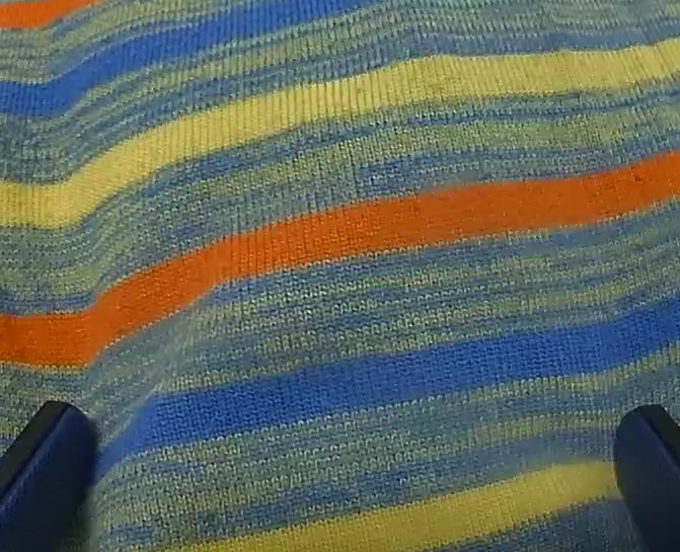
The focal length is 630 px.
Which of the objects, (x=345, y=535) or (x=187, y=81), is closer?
(x=345, y=535)

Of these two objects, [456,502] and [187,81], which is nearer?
[456,502]

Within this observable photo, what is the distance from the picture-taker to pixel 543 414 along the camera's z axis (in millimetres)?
99

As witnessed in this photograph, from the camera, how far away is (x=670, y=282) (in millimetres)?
108

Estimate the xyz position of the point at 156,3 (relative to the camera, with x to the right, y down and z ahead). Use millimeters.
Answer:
(-45, -65, 136)

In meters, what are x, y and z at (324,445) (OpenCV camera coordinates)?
(-0.002, 0.027, 0.096)

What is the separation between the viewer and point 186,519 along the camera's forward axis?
91mm

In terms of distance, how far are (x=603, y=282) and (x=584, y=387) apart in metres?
0.020

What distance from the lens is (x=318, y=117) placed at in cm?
11.9

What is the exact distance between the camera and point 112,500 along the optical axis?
95mm

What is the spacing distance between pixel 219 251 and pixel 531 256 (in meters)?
0.056

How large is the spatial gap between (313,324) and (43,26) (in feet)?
0.351

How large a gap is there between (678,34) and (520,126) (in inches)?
2.15

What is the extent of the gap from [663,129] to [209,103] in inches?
3.77

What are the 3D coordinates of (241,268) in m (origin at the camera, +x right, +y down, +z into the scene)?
(-0.017, -0.001, 0.107)

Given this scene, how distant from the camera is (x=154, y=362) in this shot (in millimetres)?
104

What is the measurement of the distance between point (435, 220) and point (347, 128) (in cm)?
2.5

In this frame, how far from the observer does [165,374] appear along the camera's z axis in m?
0.102

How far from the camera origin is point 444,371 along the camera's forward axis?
0.101 metres

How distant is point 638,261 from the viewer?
0.360 feet
